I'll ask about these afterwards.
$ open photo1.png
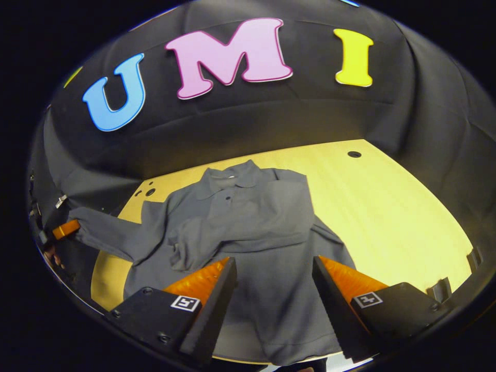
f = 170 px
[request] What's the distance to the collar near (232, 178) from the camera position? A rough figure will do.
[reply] 21 inches
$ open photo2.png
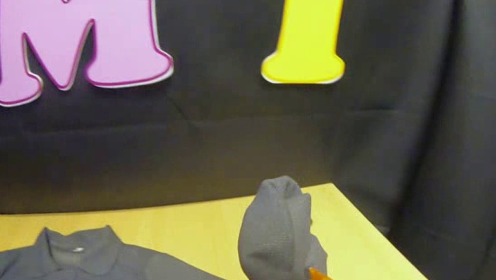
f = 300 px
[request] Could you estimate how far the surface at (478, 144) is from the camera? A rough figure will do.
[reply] 19 inches
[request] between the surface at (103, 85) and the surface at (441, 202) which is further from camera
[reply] The surface at (441, 202)
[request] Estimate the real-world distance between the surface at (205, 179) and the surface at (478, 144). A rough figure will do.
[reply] 24 inches
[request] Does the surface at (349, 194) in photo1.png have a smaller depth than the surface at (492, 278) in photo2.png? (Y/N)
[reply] Y
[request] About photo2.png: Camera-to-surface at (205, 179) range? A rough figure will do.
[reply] 22 inches
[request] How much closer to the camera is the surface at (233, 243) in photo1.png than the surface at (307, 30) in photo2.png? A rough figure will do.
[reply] 6 inches
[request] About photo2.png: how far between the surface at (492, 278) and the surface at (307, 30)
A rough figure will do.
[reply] 31 inches
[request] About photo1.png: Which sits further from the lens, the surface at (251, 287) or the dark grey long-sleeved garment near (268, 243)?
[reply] The dark grey long-sleeved garment near (268, 243)
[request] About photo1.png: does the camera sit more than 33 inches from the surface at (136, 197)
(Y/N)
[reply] N
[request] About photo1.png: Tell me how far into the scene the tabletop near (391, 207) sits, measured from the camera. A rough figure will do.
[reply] 11 inches
